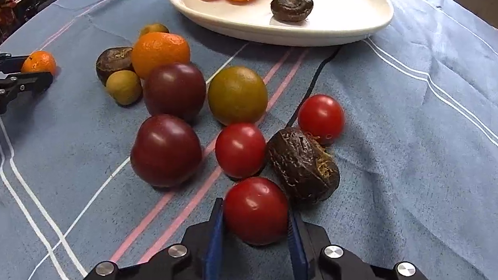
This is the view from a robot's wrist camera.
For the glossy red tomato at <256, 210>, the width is 2.9 centimetres.
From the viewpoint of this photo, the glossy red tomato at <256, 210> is 10.4 centimetres away.
